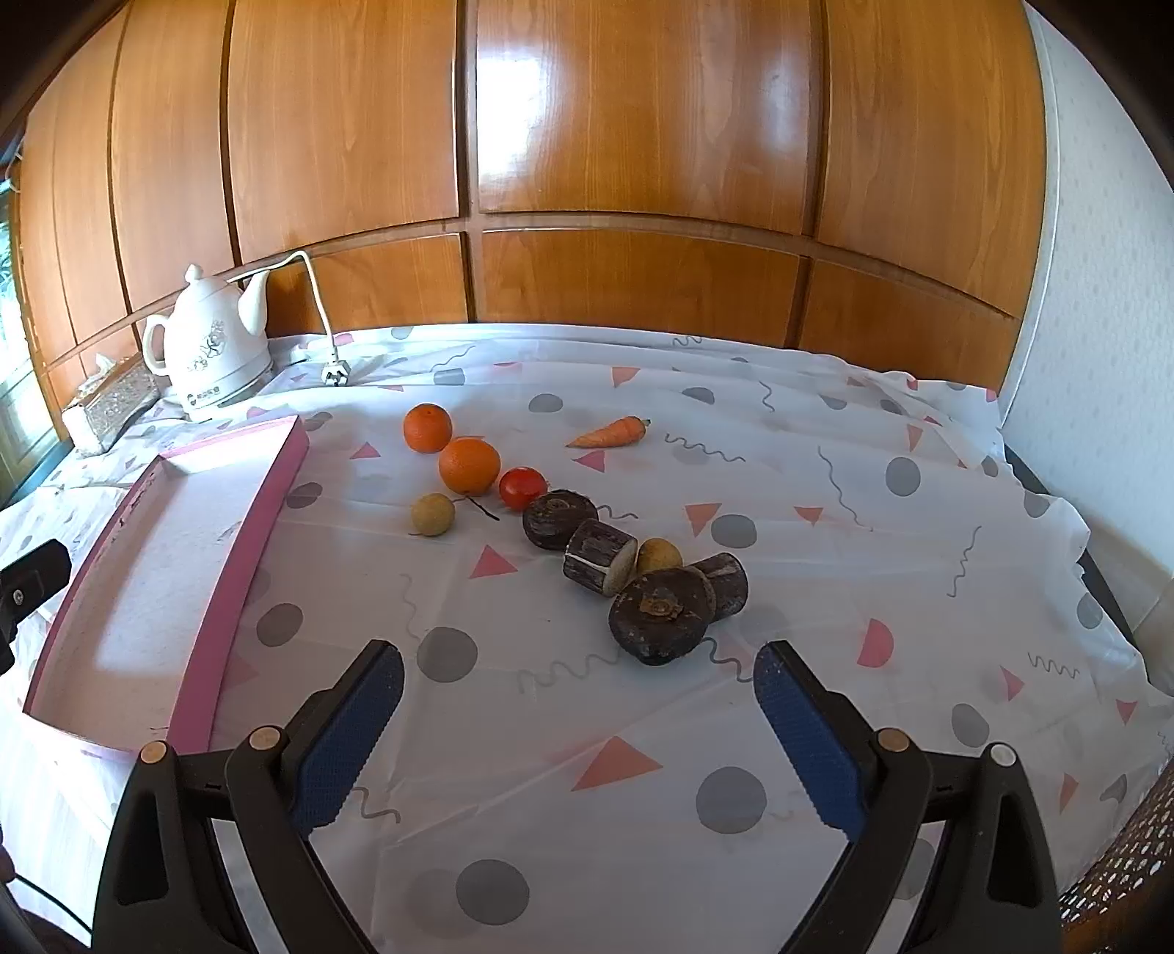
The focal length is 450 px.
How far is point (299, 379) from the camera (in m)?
0.464
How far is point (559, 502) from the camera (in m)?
0.265
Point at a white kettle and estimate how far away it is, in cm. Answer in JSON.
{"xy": [213, 332], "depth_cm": 37.6}
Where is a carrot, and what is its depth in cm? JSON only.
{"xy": [621, 432], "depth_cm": 34.4}
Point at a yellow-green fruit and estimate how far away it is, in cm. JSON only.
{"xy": [434, 511], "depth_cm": 26.2}
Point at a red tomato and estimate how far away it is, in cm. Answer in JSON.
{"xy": [519, 485], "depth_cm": 28.1}
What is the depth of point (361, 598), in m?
0.227
